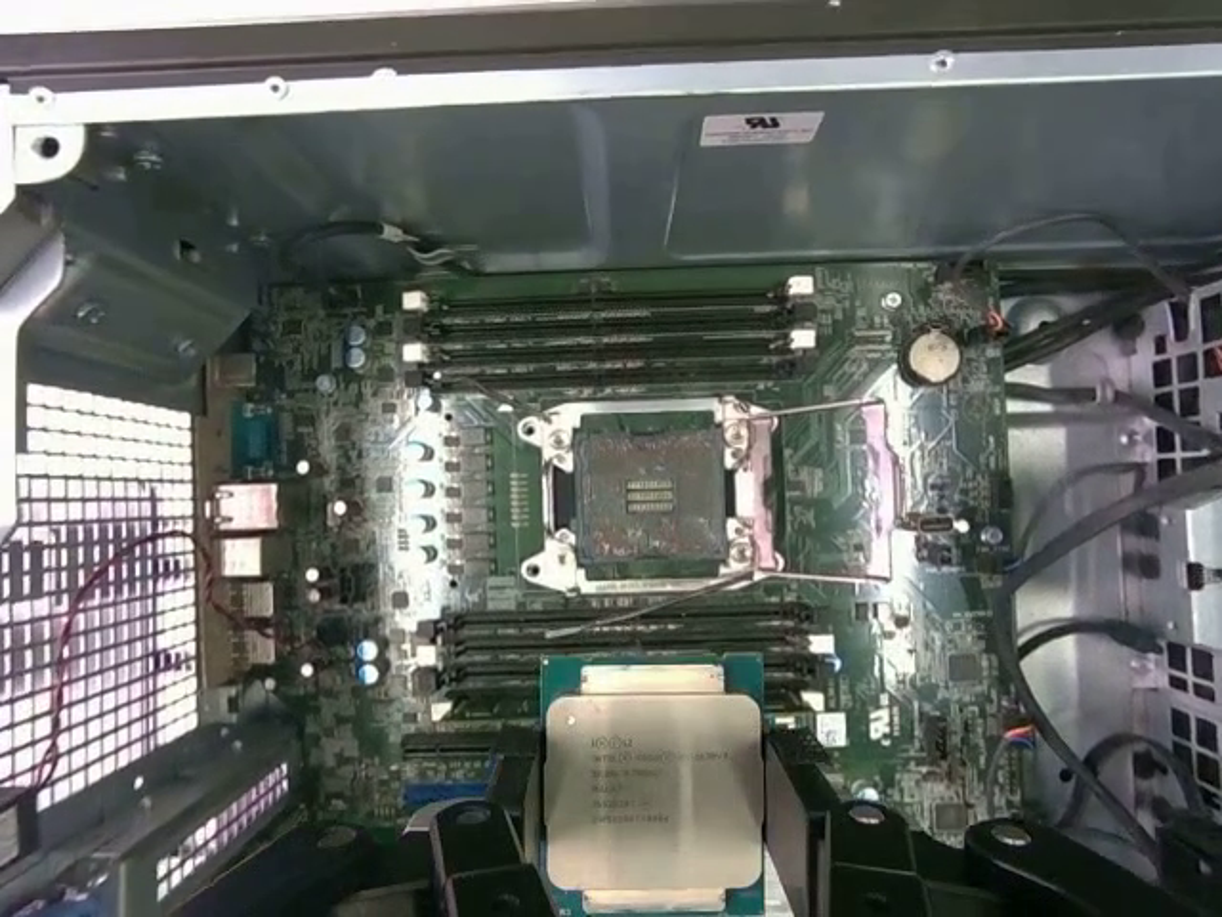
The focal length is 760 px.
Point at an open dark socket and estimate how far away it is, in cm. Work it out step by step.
Location: (650, 497)
Edges: (545, 501), (772, 490)
Span in the image = √((772 − 545)² + (501 − 490)²) = 227 px
Real span ≈ 9.0 cm
Distance = focal length × real span / span in the image = 760 × 9.0 / 227 = 30.1 cm
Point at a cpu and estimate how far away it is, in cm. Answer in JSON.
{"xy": [653, 788], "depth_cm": 14.4}
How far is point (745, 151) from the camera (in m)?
0.209
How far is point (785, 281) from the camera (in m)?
0.299
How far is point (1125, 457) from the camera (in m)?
0.313
